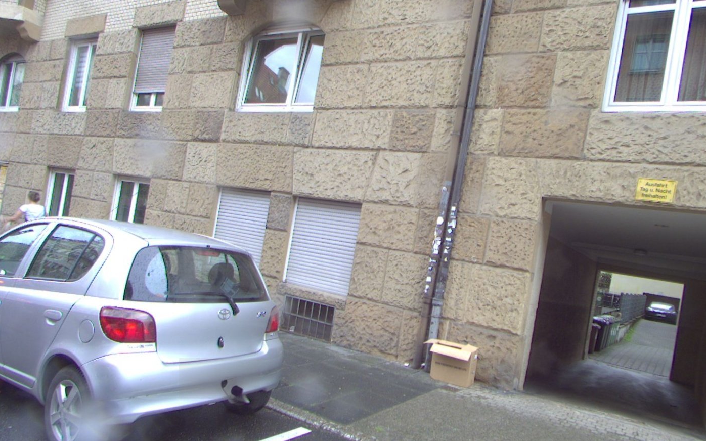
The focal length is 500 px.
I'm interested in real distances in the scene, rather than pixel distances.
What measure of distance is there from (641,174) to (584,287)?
7.90 metres

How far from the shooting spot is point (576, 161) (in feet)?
19.4

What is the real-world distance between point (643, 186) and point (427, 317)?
3.02 meters

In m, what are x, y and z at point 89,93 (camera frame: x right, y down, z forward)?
(-6.12, -2.83, 12.41)

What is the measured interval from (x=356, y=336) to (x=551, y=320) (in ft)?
15.7

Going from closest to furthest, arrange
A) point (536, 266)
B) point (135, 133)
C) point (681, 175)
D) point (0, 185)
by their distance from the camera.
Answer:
point (681, 175), point (536, 266), point (135, 133), point (0, 185)

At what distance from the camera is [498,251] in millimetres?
6238

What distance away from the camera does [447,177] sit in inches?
263

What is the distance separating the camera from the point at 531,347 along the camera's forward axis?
21.1 ft

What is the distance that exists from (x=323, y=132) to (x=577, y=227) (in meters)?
4.56

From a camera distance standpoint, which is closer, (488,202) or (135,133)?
(488,202)

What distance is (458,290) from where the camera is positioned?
650cm

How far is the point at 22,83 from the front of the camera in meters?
16.3

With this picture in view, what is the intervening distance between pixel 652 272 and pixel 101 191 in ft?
46.0

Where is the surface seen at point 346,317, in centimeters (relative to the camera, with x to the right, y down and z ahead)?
(-10, 140, 745)

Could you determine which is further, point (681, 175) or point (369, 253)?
point (369, 253)

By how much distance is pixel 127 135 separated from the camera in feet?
37.0

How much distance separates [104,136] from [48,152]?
7.85 feet

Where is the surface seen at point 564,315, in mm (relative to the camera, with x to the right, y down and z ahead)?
(4767, 2044, 10810)

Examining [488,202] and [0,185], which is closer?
[488,202]

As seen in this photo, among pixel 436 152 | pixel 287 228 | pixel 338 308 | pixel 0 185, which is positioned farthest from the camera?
pixel 0 185

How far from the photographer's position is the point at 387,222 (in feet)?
23.8

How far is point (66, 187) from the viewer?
1285 cm
